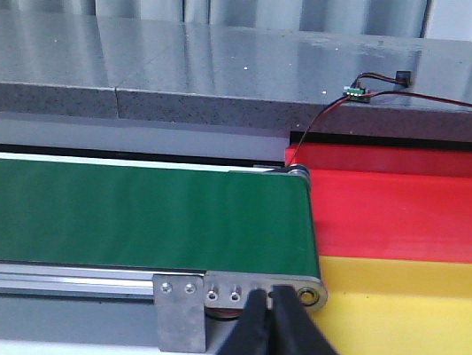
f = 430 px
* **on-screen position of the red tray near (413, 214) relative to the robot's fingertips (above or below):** above
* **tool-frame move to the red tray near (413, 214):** right 16.0 cm, down 11.6 cm, forward 36.5 cm
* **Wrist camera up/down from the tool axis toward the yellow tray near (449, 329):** down
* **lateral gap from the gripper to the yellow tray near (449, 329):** right 13.8 cm
